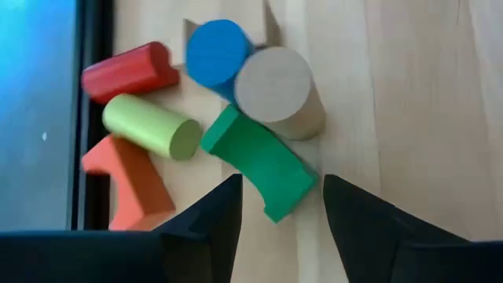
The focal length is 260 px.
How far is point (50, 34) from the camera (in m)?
0.232
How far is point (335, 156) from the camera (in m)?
0.141
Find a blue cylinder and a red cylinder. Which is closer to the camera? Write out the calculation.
Blue cylinder: at (216, 51), depth ≈ 10.4 cm
Red cylinder: at (130, 71), depth ≈ 16.6 cm
Compare the depths: 10.4 < 16.6
Closer to the camera: blue cylinder
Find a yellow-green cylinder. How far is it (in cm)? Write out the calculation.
Position in the image: (149, 126)
Edge pixels: (143, 147), (160, 106)
Apparent size = √((160 - 143)² + (147 - 106)²) = 44 px
Real size ≈ 2.7 cm
Depth = focal length × real size / apparent size = 260 × 2.7 / 44 = 16.0 cm
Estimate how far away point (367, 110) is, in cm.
13.8
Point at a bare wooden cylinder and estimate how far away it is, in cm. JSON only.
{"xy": [275, 86], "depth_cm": 9.4}
